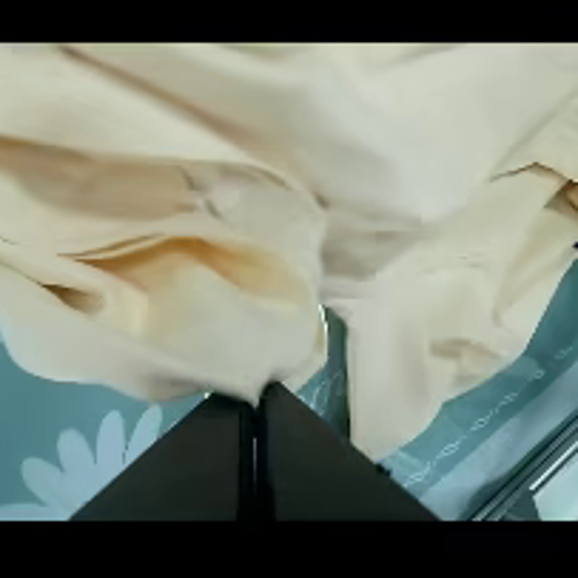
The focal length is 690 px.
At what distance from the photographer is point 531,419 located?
1.767 feet

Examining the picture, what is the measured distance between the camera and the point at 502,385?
50.1 cm

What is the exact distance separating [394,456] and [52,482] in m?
0.23

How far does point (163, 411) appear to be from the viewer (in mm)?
321

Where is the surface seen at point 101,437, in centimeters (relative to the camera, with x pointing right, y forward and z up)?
(-8.4, 30.3, -6.6)

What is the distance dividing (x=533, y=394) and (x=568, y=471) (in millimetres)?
90

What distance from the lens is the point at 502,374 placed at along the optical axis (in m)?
0.50

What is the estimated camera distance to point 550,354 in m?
0.54

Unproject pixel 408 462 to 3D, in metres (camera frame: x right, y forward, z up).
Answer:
(0.078, 0.450, -0.114)

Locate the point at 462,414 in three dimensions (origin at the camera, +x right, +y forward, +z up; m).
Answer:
(0.120, 0.477, -0.087)

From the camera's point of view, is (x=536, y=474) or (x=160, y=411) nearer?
(x=160, y=411)

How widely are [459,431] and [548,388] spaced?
110 millimetres

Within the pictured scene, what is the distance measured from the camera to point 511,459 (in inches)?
20.88

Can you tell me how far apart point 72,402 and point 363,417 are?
0.17 meters

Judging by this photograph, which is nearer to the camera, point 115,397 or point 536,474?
point 115,397

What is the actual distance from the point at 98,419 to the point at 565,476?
42.7 centimetres

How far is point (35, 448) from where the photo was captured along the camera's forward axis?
11.22 inches

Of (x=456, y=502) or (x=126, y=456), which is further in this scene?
(x=456, y=502)

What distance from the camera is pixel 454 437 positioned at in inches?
18.76

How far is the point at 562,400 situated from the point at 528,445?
0.05 metres

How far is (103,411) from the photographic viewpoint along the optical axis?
301 millimetres
